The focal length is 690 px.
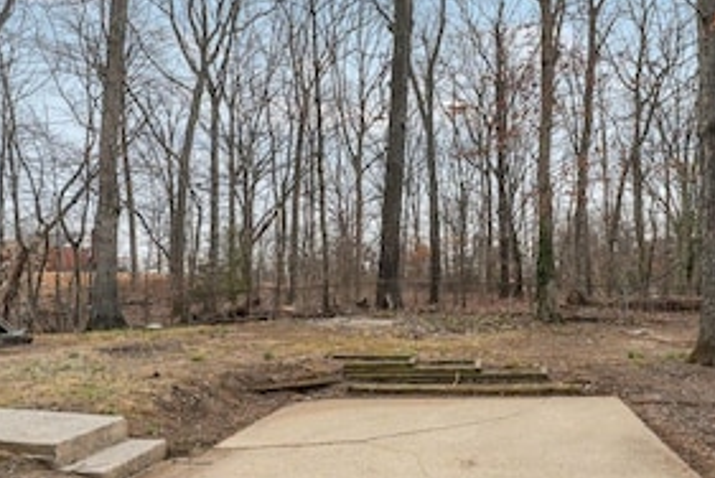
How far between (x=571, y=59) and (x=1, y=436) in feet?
49.7

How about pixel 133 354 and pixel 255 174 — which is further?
pixel 255 174

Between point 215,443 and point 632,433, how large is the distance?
3.05 metres

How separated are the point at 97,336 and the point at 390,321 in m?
4.95

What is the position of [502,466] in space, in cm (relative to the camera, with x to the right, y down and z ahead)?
(89, 140, 413)

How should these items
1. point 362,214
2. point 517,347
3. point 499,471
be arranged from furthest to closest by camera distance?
point 362,214 > point 517,347 > point 499,471

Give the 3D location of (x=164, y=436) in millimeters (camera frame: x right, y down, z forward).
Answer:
(-1454, 1501, 5177)

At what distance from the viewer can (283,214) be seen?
2209 cm

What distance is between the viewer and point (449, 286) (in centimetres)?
2272

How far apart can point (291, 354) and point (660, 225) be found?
56.7 feet

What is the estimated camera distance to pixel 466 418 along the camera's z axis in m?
5.57

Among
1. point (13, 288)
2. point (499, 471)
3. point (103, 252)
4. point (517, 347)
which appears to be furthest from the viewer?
point (13, 288)

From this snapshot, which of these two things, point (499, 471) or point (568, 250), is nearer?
point (499, 471)

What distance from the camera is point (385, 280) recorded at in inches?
592

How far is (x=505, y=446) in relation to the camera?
4618 mm

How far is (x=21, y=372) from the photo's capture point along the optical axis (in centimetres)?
708

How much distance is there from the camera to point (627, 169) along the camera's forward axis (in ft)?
61.7

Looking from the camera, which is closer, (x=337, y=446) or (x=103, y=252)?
(x=337, y=446)

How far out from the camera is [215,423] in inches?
231

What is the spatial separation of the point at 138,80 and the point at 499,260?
12.0 m

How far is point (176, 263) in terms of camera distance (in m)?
18.2

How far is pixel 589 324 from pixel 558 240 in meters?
10.1

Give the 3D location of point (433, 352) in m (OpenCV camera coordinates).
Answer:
(0.96, 1.44, 8.57)
